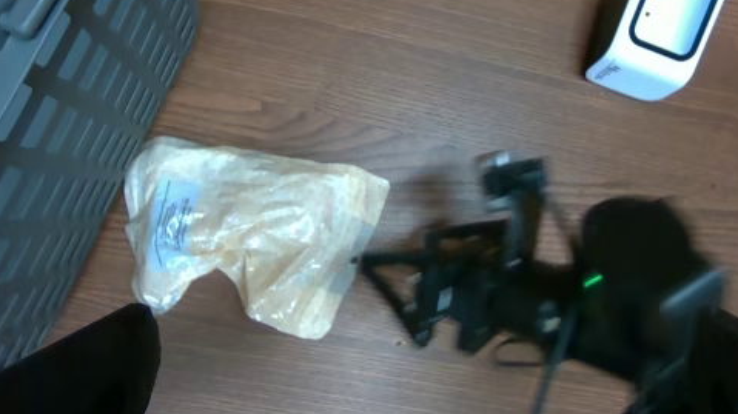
- Approach-axis distance from fingertips to the grey plastic basket at <59, 2>, please. [cm] Digits only.
= 12.7
- Exercise: find the lateral displacement from the fingertips to the grey plastic basket at <59, 2>. [cm]
= left 13.7
- How big a vertical shift, in the gripper's own frame, aims the gripper at the grey plastic basket at <59, 2>? [cm]
= up 4.2
